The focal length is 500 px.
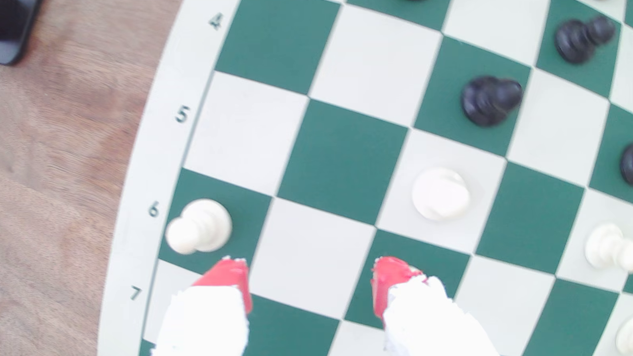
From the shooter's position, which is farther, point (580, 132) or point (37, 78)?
point (37, 78)

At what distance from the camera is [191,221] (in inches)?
6.30

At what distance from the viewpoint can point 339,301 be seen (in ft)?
0.565

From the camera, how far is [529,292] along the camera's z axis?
0.166 m

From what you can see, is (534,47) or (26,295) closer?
(534,47)

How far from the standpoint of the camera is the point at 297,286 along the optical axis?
17.3cm

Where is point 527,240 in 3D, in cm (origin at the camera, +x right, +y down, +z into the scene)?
(7.7, 2.3, 16.5)

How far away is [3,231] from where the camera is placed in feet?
0.613

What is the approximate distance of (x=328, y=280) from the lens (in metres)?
0.172

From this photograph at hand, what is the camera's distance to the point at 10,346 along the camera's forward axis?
0.627 ft

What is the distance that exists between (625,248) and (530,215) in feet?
0.143

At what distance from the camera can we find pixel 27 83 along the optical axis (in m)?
0.182

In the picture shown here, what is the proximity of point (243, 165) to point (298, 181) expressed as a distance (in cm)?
2.1

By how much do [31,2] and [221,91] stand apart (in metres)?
0.110

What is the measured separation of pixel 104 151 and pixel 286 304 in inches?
3.65

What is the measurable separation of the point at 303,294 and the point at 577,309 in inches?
4.29

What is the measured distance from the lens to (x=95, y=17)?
17.7 cm

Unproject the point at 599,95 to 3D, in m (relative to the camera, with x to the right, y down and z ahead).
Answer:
(0.109, -0.032, 0.159)

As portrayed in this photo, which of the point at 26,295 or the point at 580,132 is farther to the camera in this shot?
the point at 26,295

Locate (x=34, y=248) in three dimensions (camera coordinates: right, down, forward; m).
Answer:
(-0.128, 0.032, 0.185)

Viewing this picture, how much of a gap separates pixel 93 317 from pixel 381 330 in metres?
0.121
